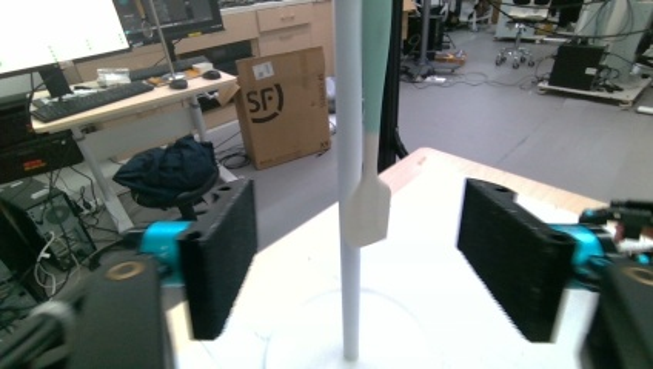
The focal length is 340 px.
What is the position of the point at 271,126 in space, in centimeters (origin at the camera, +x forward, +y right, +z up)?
(204.9, -33.6, 35.5)

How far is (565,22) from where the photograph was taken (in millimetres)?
4228

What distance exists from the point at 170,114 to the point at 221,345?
1693mm

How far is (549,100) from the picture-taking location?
3.03 metres

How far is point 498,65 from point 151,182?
13.946 feet

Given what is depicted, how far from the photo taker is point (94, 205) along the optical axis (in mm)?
1851

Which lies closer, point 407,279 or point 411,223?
point 407,279

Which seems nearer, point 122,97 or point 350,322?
point 350,322

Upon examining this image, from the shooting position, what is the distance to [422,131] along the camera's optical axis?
264.2 cm

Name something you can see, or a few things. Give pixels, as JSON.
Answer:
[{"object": "rack pole", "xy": [350, 176]}]

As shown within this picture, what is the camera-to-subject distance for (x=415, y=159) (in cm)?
85.0

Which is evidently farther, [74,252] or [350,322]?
[74,252]

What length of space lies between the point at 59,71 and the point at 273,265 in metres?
1.40

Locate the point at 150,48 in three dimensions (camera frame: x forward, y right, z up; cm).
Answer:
(188.4, -100.2, 77.5)

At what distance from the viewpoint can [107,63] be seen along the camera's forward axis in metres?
1.68

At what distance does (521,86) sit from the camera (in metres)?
3.39

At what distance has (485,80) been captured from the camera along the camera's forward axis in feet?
11.84

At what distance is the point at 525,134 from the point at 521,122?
22.6cm
